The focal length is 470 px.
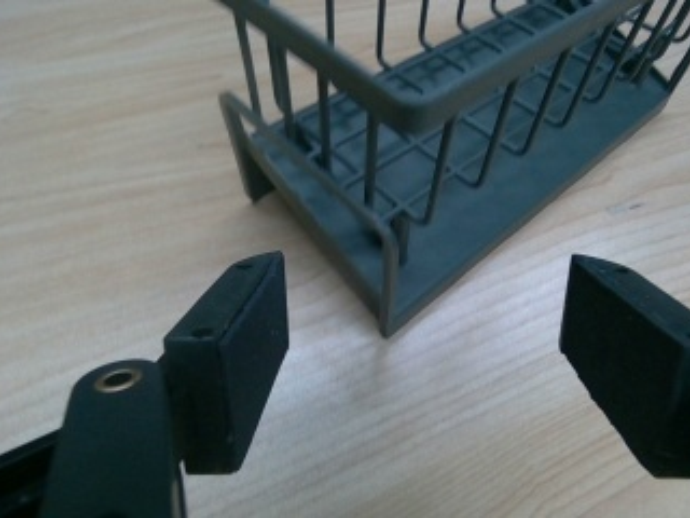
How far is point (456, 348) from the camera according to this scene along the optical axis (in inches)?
7.16

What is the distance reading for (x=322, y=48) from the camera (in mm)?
111

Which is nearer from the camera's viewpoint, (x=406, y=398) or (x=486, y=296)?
(x=406, y=398)

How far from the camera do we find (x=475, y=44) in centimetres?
23.5

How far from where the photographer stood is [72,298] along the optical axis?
19.2 cm

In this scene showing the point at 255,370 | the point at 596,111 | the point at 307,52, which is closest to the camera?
the point at 255,370

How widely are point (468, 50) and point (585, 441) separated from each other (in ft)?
0.611

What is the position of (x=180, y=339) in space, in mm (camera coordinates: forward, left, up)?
(70, 24, -12)

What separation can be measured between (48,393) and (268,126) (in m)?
0.121

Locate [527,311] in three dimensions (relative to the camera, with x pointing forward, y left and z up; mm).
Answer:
(191, -77, -22)

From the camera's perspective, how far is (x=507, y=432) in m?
0.162

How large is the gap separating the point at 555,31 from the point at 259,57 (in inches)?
8.43

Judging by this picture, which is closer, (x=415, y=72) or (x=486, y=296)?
(x=486, y=296)

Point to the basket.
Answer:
(443,139)

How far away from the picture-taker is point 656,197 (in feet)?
0.743

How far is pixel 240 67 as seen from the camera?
287 millimetres

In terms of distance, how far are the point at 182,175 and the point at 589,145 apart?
202 millimetres

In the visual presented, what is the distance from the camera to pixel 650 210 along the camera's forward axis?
0.222m
